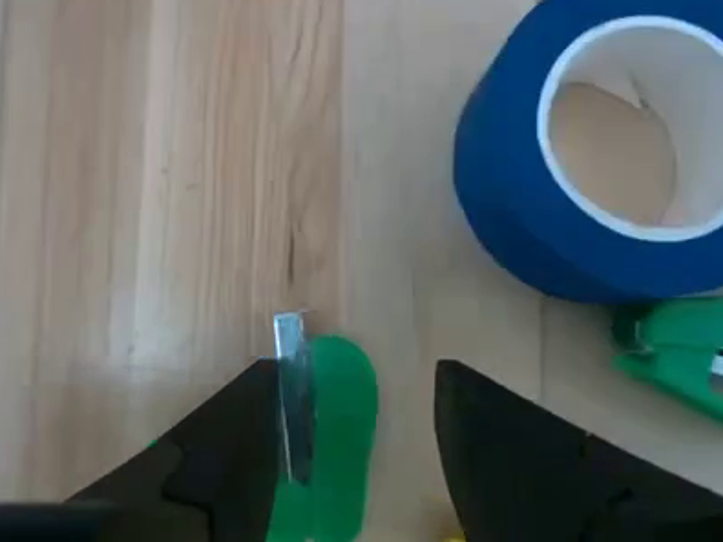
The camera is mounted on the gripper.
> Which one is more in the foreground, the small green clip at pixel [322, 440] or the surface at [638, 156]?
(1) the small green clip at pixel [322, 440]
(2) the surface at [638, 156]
1
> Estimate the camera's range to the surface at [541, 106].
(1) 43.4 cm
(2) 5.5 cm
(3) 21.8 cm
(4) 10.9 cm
4
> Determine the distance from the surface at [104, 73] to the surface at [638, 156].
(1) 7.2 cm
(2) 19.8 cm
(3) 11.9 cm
3
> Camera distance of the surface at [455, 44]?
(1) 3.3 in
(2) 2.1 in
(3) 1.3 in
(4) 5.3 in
4
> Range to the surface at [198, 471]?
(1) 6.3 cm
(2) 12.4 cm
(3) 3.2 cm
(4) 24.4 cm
1
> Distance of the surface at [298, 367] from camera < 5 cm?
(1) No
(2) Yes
1
